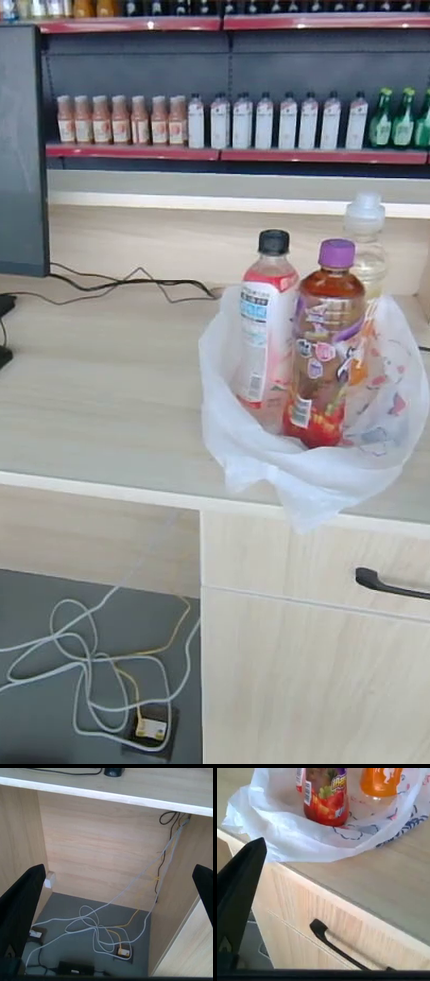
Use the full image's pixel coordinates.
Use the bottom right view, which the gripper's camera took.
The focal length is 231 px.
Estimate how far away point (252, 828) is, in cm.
26.8
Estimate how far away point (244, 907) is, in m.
0.09
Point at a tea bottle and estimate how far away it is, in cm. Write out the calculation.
Position in the image: (326, 776)
Edges: (302, 775), (346, 776)
Apparent span = √((346 - 302)² + (776 - 775)²) = 44 px
Actual span ≈ 5.6 cm
Depth = focal length × actual span / apparent span = 231 × 5.6 / 44 = 29.4 cm
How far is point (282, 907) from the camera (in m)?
0.38
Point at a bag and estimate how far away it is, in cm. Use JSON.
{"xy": [285, 819], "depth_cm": 26.4}
